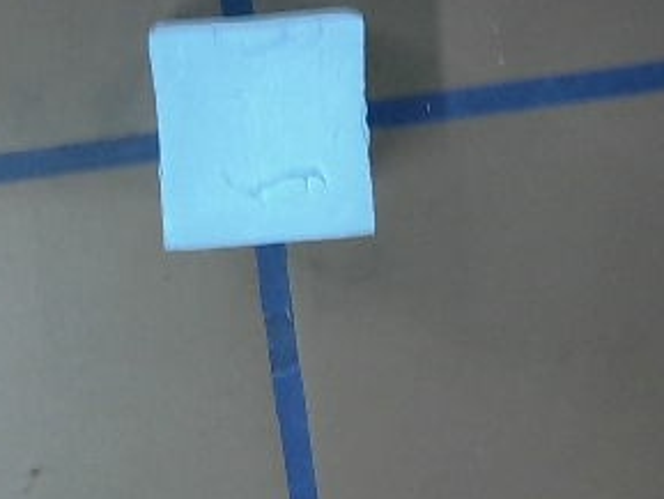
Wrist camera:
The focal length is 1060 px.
Q1. Which is nearer to us in this shot, pixel [274, 318] or pixel [322, 134]?
A1. Pixel [322, 134]

Q2. Which is nearer to us in this shot, pixel [104, 24] or pixel [545, 479]?
A2. Pixel [104, 24]

Q3. Give me the depth of pixel [12, 387].
A3. 37 cm

Q4. Checking: how far is pixel [212, 463] from my camera right now?
A4. 38 cm

Q5. what is distance of pixel [274, 467] to the camera
A5. 38 cm

Q6. what is distance between pixel [212, 463] and pixel [104, 24]
A6. 16 cm

Q7. For the log: distance between pixel [12, 387] and pixel [545, 479]?
A7. 19 cm

